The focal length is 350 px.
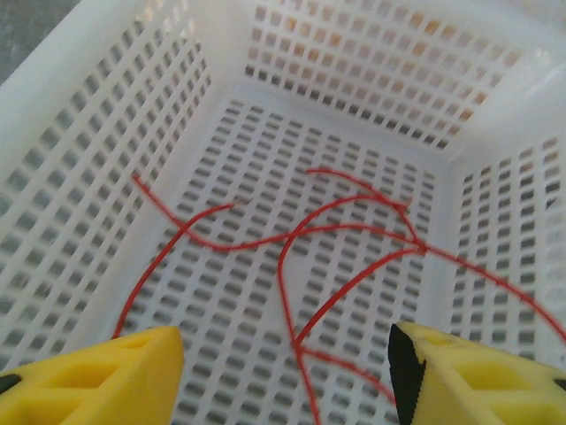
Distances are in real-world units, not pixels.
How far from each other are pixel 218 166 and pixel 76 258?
106mm

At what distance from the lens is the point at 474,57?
0.213 meters

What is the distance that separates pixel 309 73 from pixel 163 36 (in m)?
0.108

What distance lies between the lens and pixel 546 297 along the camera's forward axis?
167 mm

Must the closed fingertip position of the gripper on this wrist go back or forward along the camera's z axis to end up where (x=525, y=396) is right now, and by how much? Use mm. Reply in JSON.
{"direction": "back", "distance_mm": 36}

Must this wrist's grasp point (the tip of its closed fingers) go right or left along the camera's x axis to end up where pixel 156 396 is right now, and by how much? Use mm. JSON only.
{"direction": "left", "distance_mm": 29}

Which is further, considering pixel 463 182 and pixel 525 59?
pixel 463 182

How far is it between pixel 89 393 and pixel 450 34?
9.63 inches

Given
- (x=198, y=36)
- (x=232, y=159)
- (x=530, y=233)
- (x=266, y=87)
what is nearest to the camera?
(x=530, y=233)

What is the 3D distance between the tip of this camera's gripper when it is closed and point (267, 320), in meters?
0.114

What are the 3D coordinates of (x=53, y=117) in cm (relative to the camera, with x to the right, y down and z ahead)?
(-8.8, -3.8, 13.5)

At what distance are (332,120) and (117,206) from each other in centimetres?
16.8

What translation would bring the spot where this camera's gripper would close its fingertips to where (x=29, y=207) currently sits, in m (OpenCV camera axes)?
(-0.099, -0.037, 0.042)

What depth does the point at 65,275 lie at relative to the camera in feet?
0.530

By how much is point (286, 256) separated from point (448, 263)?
0.361 feet

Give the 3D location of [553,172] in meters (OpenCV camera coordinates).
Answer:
(0.153, -0.023, 0.192)

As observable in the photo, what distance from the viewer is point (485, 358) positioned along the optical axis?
0.070 metres

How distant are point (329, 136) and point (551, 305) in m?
0.170

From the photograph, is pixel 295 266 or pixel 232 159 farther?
pixel 232 159

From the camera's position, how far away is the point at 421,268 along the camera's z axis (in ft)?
0.770

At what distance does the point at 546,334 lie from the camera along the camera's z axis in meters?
0.160

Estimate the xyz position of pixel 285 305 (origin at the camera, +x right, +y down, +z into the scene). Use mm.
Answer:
(4, 55, 206)

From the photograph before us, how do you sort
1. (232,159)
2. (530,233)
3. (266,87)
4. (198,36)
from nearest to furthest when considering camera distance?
1. (530,233)
2. (198,36)
3. (232,159)
4. (266,87)

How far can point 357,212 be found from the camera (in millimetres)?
243

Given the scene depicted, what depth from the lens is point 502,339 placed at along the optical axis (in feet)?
0.581

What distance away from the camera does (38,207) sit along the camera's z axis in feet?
0.457
